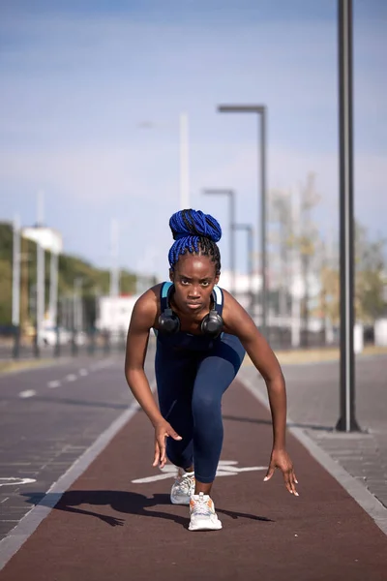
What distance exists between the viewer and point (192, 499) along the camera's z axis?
6918 mm

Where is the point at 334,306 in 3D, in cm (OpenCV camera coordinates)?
(825, 94, 7306)

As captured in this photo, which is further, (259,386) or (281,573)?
(259,386)

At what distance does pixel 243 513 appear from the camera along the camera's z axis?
756 centimetres

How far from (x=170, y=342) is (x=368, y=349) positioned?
5547 centimetres

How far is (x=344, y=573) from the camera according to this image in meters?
5.71

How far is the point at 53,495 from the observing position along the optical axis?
8500 mm

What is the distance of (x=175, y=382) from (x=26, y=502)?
1613 millimetres

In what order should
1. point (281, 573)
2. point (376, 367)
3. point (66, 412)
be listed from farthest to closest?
point (376, 367)
point (66, 412)
point (281, 573)

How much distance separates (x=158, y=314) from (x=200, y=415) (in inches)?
23.6

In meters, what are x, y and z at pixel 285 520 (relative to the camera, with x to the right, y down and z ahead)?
(0.54, 1.35, 7.30)

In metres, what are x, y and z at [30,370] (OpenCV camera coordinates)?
(-4.75, 2.33, 36.31)

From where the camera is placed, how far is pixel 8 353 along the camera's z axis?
56.7m

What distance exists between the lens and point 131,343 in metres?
6.86

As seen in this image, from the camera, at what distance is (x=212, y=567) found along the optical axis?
5.86 meters

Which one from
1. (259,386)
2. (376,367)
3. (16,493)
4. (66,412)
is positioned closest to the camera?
(16,493)

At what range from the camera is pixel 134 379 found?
273 inches

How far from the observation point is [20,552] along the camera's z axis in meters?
6.32

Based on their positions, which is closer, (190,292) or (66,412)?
(190,292)

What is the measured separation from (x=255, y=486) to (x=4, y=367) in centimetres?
2834

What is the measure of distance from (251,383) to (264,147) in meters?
7.44

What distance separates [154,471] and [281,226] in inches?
2731
